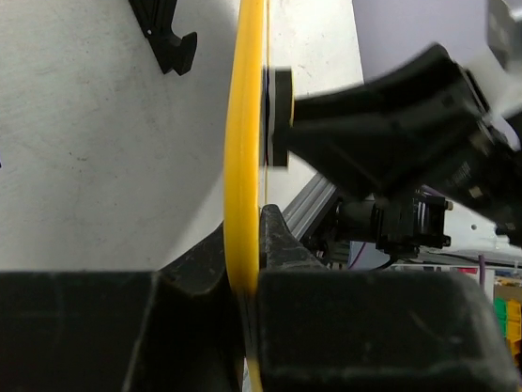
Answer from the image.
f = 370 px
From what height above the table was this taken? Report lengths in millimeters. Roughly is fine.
218
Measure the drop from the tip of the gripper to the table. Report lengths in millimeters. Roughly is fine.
134
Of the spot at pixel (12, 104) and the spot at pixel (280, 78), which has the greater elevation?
spot at pixel (280, 78)
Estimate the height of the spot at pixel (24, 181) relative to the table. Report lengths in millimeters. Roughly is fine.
0
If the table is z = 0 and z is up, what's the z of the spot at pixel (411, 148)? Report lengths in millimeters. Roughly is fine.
170
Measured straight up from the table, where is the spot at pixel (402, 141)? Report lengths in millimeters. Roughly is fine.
166
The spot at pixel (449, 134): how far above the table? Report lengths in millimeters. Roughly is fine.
192
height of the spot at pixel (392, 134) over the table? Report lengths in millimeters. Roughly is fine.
161
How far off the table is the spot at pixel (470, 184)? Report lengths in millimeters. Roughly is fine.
200
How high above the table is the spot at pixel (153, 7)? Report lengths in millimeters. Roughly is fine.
19
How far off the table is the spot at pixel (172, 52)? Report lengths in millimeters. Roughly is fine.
20
